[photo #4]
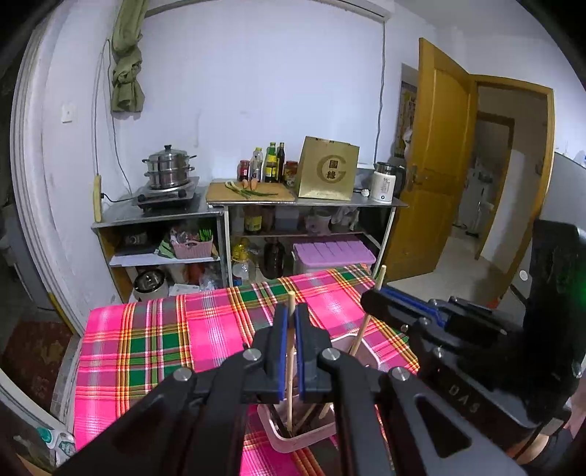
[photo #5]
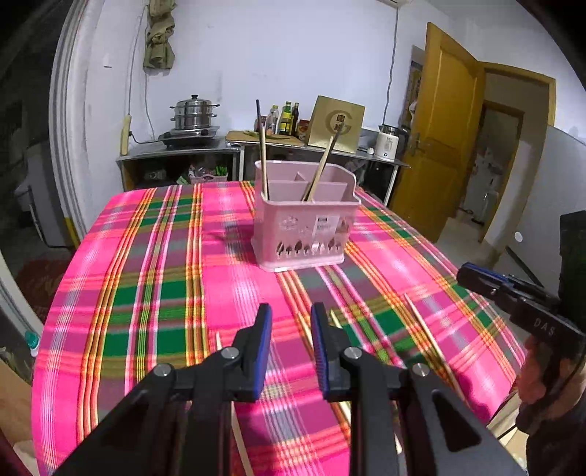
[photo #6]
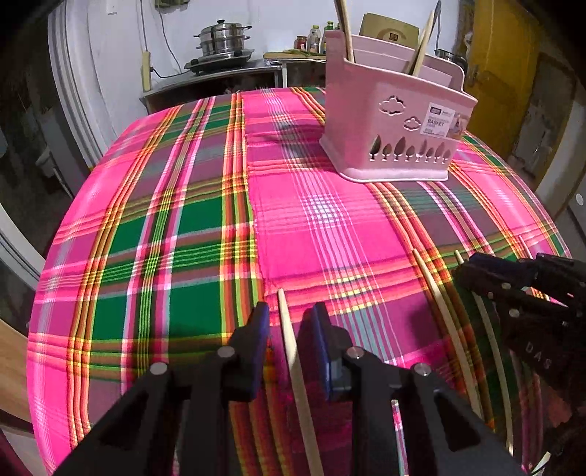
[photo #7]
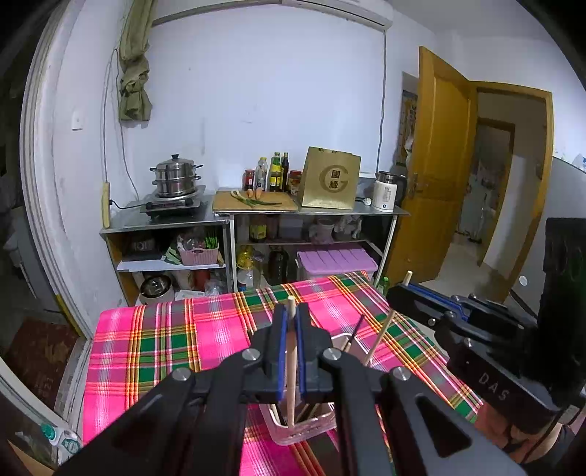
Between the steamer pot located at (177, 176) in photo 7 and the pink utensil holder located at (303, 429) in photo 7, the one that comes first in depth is the pink utensil holder.
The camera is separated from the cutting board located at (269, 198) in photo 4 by 42.4 inches.
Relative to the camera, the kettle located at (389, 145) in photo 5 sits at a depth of 47.6 inches.
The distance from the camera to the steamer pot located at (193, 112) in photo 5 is 40.3 inches.
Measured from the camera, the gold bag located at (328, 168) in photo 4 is 41.9 inches away.
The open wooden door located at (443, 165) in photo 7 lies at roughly 51.7 inches from the camera.
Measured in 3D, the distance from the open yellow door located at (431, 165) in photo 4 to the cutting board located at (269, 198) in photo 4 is 46.8 inches.
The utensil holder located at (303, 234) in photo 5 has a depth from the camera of 12.4 inches.
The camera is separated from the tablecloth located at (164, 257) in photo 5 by 12.6 inches.
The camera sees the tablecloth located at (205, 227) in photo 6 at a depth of 6.4 inches.
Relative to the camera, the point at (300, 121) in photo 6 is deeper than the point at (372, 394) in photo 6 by 8.9 inches.
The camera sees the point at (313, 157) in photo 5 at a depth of 60.9 inches.
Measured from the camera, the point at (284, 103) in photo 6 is 13.1 inches away.
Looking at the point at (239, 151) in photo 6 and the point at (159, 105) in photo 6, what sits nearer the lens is the point at (239, 151) in photo 6.
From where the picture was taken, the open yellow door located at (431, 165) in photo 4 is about 50.6 inches away.
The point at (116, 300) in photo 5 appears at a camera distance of 9.2 inches.
